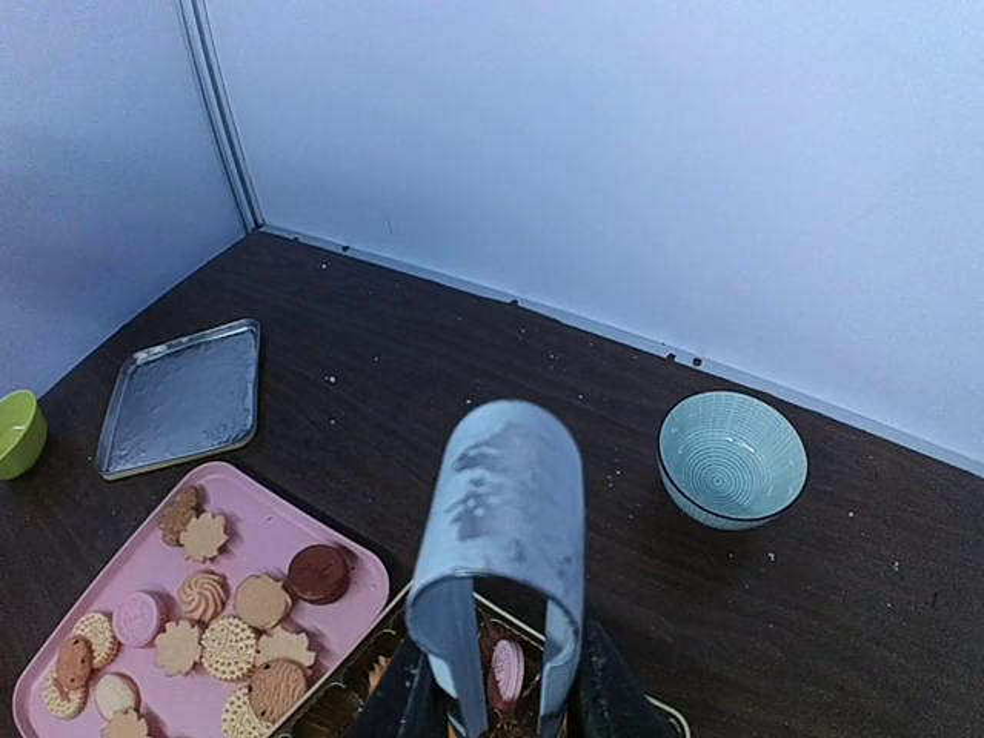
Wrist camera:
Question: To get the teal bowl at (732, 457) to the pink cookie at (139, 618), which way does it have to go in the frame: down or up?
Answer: Down

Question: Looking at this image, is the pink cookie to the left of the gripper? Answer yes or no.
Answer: Yes

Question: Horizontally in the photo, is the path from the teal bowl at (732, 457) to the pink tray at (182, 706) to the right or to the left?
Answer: Left

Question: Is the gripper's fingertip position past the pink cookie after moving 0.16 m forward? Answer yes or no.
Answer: Yes

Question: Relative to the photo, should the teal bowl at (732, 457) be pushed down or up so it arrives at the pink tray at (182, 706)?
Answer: Down

